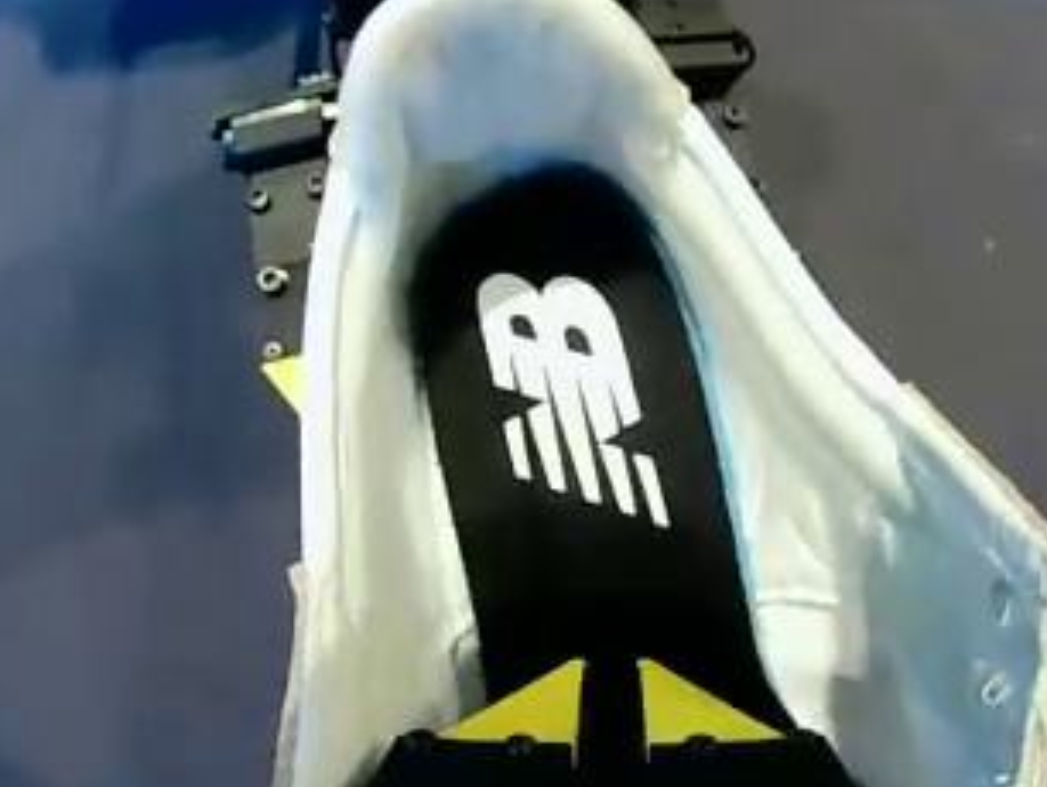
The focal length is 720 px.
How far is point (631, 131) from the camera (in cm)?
10.8
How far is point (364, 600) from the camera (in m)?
0.09
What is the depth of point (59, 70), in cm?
24.0
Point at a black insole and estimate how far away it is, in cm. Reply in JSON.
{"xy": [573, 422], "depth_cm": 12.1}
